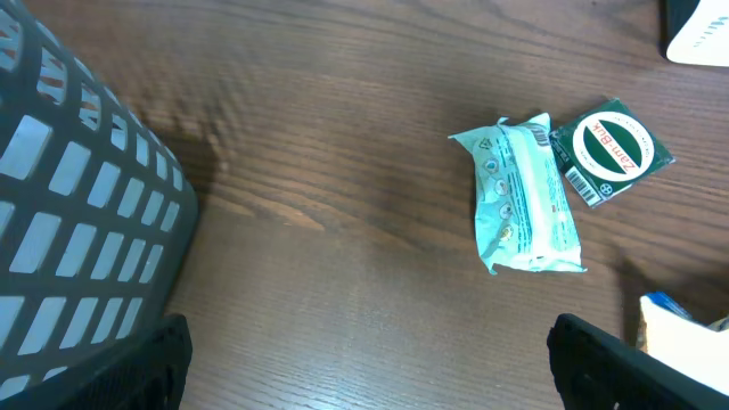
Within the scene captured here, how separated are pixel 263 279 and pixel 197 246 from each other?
0.065m

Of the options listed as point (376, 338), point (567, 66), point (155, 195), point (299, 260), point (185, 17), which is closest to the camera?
point (155, 195)

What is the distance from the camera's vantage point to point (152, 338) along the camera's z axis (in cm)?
8.3

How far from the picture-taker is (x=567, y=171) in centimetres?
27.9

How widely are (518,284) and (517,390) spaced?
0.073 meters

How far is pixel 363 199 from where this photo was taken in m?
0.304

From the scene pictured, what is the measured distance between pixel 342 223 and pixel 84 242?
0.552 ft

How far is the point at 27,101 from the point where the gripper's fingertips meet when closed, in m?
0.157

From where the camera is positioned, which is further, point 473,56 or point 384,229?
point 473,56

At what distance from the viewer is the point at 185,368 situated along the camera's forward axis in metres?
0.097

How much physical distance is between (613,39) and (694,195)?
0.494 feet

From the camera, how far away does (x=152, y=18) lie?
1.252ft

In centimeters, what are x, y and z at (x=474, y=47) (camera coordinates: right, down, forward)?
(9.7, -14.5, 33.6)

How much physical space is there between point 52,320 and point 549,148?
311 millimetres

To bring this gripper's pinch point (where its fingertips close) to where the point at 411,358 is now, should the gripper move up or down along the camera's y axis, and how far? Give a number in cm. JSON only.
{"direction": "down", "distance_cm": 7.6}

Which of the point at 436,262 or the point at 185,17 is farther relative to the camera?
the point at 185,17

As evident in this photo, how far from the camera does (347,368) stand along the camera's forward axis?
0.269m

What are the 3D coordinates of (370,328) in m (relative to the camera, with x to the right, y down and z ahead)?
(0.002, 0.091, 0.275)

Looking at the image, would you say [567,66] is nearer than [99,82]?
No

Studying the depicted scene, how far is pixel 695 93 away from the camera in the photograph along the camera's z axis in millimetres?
304

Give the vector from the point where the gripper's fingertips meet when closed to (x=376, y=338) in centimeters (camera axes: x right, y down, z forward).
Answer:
(0.7, 6.4, 17.7)

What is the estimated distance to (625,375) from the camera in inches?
2.56

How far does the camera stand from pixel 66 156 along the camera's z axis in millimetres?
162

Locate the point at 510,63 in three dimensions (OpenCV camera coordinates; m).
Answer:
(0.127, -0.127, 0.328)

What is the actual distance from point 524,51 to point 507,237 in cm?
18.4

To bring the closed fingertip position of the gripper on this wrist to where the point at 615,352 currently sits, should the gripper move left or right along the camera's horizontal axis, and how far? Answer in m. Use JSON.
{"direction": "right", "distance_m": 0.048}

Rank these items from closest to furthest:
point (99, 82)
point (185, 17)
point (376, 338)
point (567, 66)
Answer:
point (99, 82) < point (376, 338) < point (567, 66) < point (185, 17)
